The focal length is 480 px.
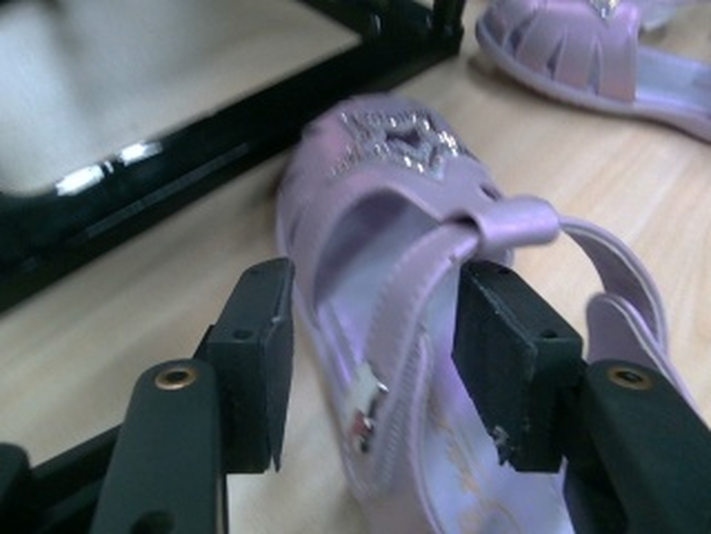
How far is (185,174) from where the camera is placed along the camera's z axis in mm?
173

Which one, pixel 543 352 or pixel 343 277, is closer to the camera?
pixel 543 352

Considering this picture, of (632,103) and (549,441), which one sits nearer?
(549,441)

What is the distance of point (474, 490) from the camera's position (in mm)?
113

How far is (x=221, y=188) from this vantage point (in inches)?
7.31

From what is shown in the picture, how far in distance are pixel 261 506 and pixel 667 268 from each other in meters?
0.173

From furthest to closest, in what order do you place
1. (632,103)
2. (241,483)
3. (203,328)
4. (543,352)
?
(632,103)
(203,328)
(241,483)
(543,352)

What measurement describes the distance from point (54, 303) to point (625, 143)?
253 millimetres

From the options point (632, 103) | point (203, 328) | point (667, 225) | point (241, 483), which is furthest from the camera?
point (632, 103)

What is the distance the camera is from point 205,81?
0.225 m

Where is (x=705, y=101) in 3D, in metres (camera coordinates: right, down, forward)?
(0.168, -0.079, 0.239)

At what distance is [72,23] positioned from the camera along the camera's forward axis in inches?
9.43

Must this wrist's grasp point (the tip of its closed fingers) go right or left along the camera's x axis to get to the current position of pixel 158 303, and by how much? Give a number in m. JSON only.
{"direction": "left", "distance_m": 0.067}

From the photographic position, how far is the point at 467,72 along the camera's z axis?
0.846 feet

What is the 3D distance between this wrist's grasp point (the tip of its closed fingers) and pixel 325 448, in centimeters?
4.9

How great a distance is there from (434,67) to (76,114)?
175 millimetres

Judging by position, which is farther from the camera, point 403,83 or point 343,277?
point 403,83

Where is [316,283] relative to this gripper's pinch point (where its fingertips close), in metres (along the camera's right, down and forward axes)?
(-0.014, -0.003, 0.021)

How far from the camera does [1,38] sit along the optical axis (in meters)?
0.225

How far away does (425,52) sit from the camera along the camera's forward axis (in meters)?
0.244

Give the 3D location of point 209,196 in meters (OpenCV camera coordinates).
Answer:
(-0.056, -0.027, 0.183)

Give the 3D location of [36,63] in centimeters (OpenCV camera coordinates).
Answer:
(-15.0, -9.6, 21.7)

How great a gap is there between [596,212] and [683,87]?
97mm

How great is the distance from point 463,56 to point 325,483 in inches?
9.11

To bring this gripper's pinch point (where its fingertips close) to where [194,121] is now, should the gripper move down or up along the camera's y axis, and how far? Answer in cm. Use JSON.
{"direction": "up", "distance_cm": 6.5}

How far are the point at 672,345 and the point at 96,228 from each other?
7.84 inches

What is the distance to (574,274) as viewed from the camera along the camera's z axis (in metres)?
0.185
